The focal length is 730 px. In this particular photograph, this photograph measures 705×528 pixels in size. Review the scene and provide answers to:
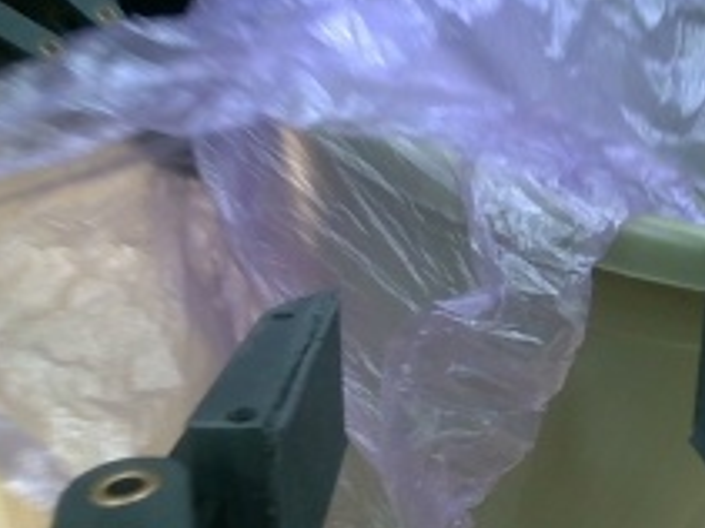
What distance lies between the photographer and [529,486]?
7.45 inches

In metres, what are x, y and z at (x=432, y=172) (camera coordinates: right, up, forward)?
(0.016, 0.018, 0.141)

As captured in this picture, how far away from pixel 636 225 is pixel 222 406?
88mm

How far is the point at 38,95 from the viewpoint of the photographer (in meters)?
0.197

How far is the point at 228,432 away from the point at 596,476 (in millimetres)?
139

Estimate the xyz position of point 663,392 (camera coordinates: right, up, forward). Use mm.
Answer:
(71, -30, 158)

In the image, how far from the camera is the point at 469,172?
139mm

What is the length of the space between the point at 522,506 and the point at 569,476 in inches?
0.76

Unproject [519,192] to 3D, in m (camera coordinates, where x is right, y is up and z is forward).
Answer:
(0.032, 0.014, 0.135)

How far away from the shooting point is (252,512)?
70mm

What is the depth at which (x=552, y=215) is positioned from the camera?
0.130m

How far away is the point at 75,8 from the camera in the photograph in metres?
0.221

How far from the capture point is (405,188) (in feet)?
0.476

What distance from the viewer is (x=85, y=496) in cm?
6.5

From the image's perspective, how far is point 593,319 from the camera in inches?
5.85

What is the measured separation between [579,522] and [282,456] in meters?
0.151
